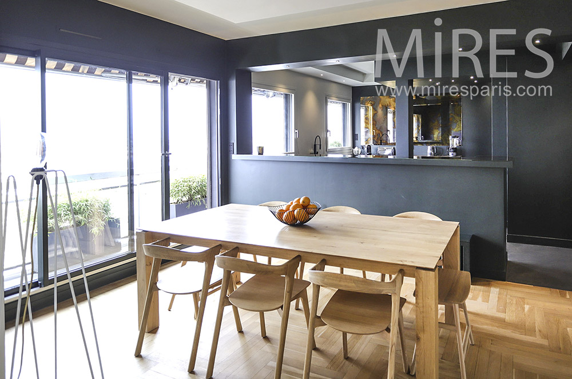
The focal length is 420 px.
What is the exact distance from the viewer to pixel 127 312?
335 centimetres

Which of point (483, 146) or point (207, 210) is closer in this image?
point (207, 210)

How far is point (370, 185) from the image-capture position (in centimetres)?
459

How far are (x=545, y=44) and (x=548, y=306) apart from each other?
8.12 feet

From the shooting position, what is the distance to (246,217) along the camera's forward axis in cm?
331

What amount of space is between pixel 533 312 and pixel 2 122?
14.2 ft

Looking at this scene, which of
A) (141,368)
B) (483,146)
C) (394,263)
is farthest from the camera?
(483,146)

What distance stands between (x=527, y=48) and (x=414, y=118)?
305 centimetres

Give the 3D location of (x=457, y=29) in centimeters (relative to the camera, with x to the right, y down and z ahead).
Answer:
(165, -154, 408)

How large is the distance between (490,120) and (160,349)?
5165mm

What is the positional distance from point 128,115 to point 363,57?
254 cm

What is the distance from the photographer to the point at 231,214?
3.42m

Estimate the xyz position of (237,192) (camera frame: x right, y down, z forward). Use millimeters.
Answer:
(-642, 34, 5566)

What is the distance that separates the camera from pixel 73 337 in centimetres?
291

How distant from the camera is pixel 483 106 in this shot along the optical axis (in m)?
5.91

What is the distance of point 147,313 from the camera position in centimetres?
264

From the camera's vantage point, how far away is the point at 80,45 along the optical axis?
12.0 feet

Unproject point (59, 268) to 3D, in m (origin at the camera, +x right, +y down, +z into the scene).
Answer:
(-1.92, 0.67, 3.59)

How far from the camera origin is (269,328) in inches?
119

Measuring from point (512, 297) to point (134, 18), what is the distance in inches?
169

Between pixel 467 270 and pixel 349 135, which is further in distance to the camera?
pixel 349 135

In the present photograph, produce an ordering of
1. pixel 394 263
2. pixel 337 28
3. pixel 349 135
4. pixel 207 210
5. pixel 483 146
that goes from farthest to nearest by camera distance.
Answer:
pixel 349 135 → pixel 483 146 → pixel 337 28 → pixel 207 210 → pixel 394 263

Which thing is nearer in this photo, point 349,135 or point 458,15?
point 458,15
